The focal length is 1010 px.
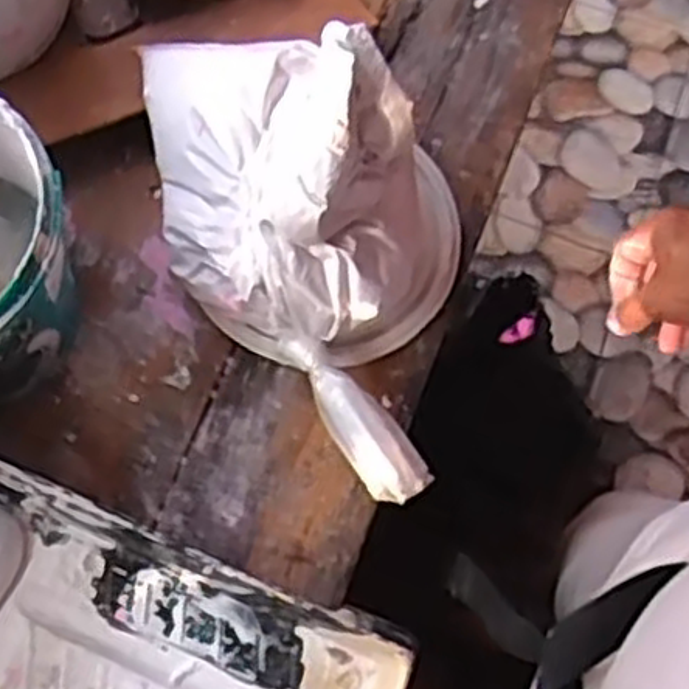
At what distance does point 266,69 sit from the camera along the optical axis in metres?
0.615

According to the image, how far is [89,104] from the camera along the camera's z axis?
678mm

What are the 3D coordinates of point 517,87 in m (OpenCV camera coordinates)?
(0.122, -0.184, 0.731)

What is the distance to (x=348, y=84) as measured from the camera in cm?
53.8

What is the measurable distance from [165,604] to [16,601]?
0.089 meters

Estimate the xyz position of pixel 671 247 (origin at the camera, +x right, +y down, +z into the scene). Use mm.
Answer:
(187, -58, 617)

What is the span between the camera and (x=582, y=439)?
1365 millimetres

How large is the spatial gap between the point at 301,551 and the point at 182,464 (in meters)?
0.090

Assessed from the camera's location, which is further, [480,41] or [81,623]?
[480,41]

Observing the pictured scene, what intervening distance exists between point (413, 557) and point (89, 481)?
31.76 inches

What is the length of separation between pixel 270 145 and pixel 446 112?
19.5 cm

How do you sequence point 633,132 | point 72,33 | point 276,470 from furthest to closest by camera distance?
point 633,132 > point 72,33 > point 276,470

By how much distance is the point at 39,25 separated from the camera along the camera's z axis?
685 mm

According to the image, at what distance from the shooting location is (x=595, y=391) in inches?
58.20

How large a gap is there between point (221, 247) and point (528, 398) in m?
0.791

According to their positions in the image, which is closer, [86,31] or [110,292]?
[110,292]

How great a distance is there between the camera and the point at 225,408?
2.129ft

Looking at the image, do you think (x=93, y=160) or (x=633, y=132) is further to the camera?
(x=633, y=132)

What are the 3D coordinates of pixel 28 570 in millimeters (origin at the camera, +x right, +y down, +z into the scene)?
(-189, 135, 597)

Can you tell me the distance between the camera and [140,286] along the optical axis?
26.31 inches

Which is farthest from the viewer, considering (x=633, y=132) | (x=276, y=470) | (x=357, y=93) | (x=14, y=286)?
(x=633, y=132)

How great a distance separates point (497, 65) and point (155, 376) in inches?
13.23

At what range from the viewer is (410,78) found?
742 mm
